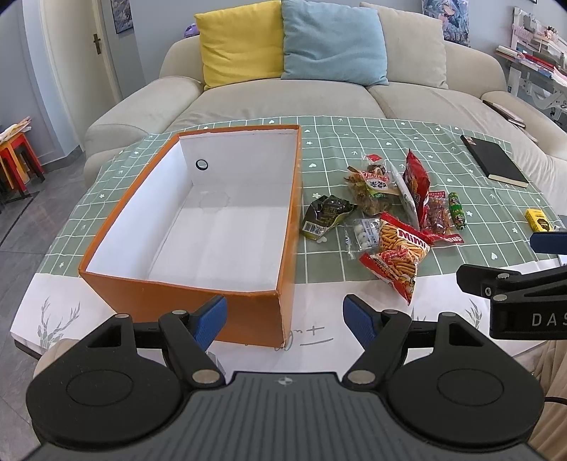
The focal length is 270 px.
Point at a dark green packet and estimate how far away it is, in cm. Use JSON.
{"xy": [325, 212], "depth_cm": 38.4}
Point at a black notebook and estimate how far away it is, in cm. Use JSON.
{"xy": [495, 162], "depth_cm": 49.8}
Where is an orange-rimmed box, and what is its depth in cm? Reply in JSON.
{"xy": [207, 221], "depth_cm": 41.6}
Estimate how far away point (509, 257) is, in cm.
32.3
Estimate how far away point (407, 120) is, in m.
0.680
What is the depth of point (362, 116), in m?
0.701
